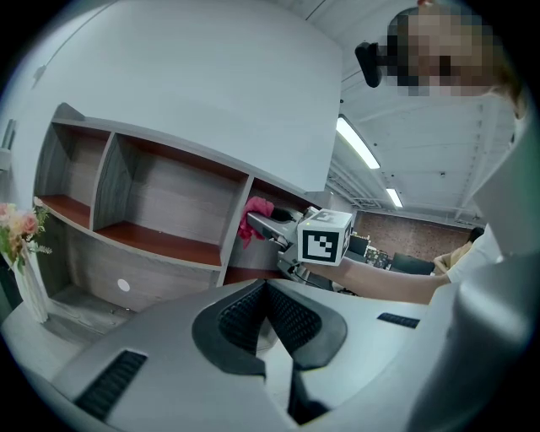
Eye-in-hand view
### Please tell me the depth of the point at (280, 132) as seen from the camera. I need it in feet.
1.3 feet

### Please tell me the depth of the point at (367, 185) as seen from the camera. I need it in feet.
10.2 feet

### Please tell me the depth of the point at (273, 163) as seen from the camera. I need it in feet.
1.3 feet

### Please tell me the depth of the point at (353, 173) as seen from the camera. I need it in feet.
9.5 feet

### Please tell me the depth of the point at (321, 119) as seen from the camera. I need it in feet.
1.6 feet

### Please tell me the depth of the point at (386, 248) as seen from the camera. I need it in feet.
11.6 feet

### If I'm looking through this camera, how far away is the point at (363, 203)? I need it in feet.
13.9 feet

